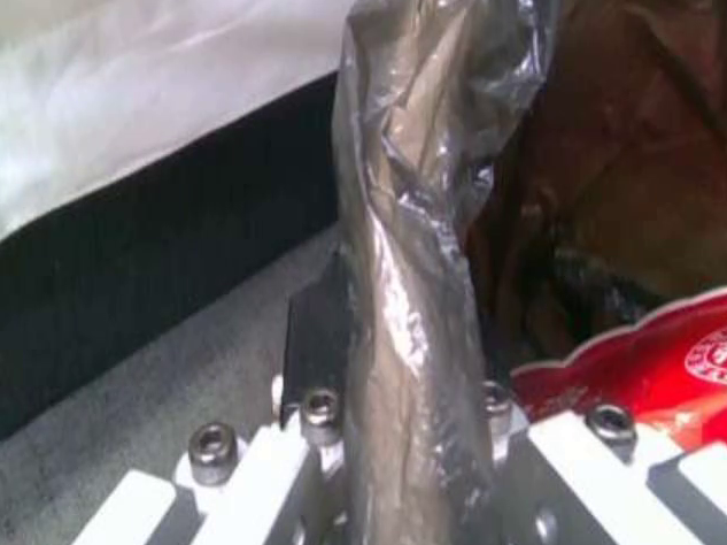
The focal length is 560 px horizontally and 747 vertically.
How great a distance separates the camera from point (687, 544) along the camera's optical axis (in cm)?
7.1

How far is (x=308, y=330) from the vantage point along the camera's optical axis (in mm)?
124

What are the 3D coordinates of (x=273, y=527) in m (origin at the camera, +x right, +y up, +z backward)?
(-0.013, -0.027, -0.080)

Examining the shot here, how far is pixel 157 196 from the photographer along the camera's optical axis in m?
0.198

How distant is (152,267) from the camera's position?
0.213m

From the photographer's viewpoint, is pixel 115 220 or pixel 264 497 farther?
pixel 115 220

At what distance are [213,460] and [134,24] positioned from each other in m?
0.081

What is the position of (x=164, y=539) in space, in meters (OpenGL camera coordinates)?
(-0.029, -0.029, -0.081)

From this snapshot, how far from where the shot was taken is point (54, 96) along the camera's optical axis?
0.122m

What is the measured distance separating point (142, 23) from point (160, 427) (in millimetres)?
135

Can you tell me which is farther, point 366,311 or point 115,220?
point 115,220

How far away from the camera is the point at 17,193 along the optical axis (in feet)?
0.419

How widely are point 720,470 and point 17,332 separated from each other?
19.9 cm

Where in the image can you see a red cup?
(694, 374)

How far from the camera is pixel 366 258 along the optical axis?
0.104 meters

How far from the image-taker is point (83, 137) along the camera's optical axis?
13.1 cm

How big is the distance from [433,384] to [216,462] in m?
0.039

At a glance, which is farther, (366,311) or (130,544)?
(366,311)
